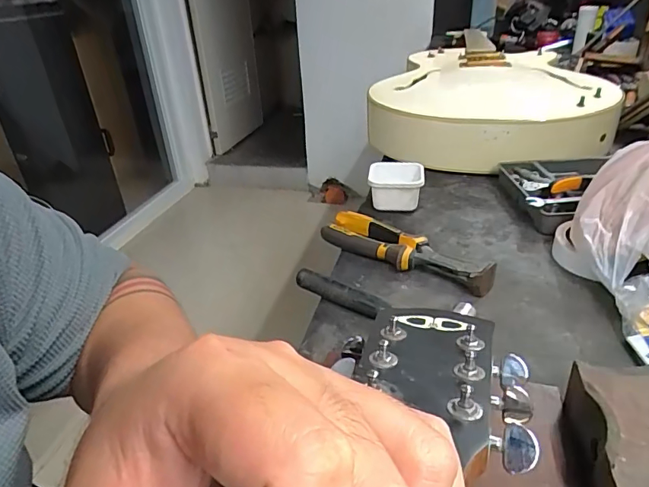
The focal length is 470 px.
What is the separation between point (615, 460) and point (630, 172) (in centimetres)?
31.2

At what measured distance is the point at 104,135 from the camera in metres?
2.309

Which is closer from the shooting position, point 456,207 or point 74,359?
point 74,359

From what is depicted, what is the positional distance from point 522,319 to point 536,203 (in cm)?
18.0

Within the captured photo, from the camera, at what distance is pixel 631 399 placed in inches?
10.84

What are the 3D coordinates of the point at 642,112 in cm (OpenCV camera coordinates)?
(50.7, -20.8, 74.8)

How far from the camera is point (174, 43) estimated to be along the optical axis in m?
2.507

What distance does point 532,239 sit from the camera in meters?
0.552

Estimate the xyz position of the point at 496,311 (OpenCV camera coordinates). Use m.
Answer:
(0.167, 0.066, 0.455)

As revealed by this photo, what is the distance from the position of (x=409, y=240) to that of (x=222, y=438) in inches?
17.09

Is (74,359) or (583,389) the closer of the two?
(583,389)

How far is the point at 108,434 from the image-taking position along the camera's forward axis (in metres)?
0.137

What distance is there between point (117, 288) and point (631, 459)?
0.346 m

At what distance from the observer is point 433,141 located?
760mm

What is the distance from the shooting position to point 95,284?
33.7 cm

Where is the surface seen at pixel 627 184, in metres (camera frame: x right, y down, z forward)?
(0.288, -0.056, 0.447)

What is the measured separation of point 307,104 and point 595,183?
88.11 inches

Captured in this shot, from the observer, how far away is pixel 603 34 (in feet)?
3.661

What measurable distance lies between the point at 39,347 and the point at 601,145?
743 millimetres

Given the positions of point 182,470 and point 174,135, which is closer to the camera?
point 182,470

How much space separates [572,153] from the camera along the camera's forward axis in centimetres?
71.3

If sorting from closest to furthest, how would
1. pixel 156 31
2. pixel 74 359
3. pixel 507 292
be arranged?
pixel 74 359 → pixel 507 292 → pixel 156 31

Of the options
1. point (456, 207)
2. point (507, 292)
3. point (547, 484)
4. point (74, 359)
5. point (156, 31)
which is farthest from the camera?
point (156, 31)
